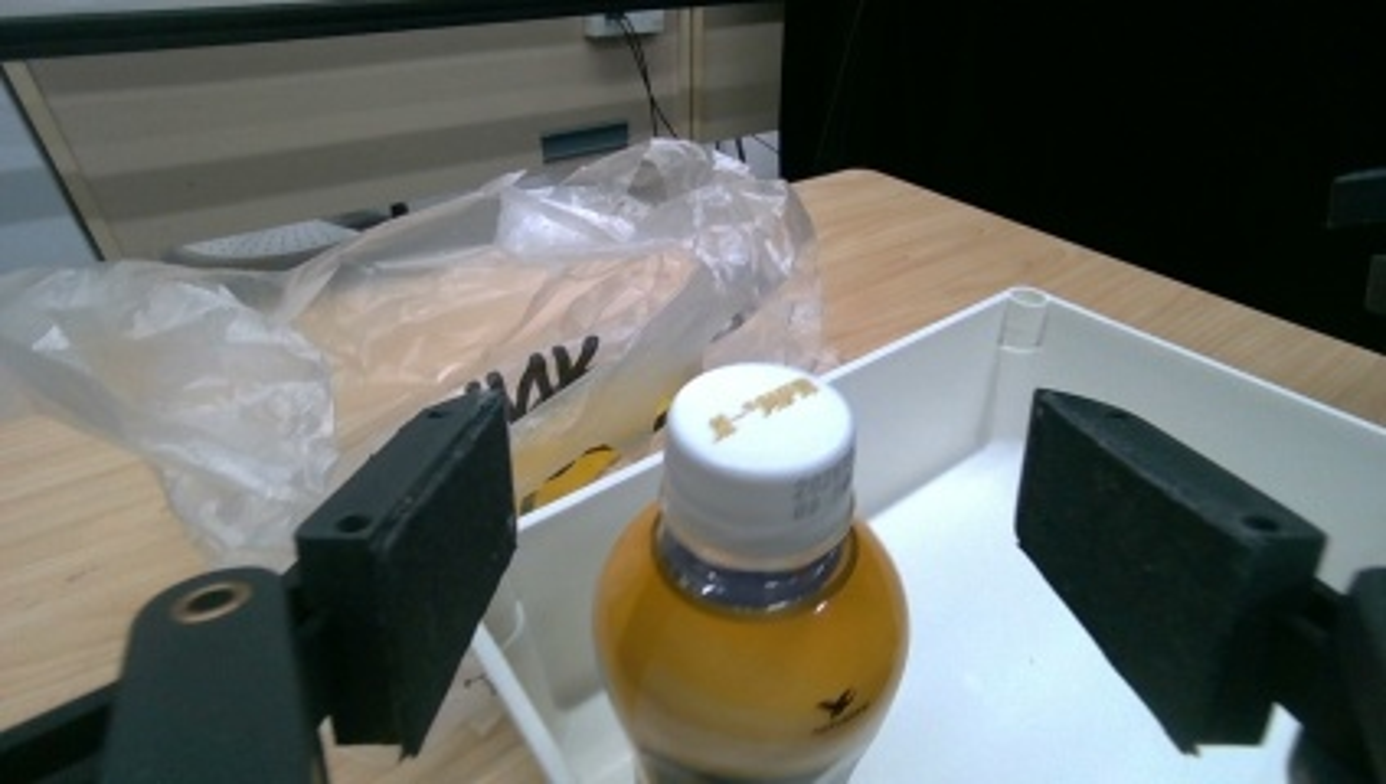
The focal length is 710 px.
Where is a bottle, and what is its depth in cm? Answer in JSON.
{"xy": [746, 615], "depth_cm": 11.4}
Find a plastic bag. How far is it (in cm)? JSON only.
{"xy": [563, 292], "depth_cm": 34.2}
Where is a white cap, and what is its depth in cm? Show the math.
Position in the image: (756, 423)
Edge pixels: (758, 364), (758, 570)
Apparent span = 570 − 364 = 206 px
Real span ≈ 3.3 cm
Depth = focal length × real span / apparent span = 710 × 3.3 / 206 = 11.4 cm
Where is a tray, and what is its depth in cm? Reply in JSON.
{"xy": [1018, 710], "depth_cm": 24.5}
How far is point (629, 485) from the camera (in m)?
0.228
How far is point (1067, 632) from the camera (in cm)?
27.2
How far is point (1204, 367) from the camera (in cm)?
28.6
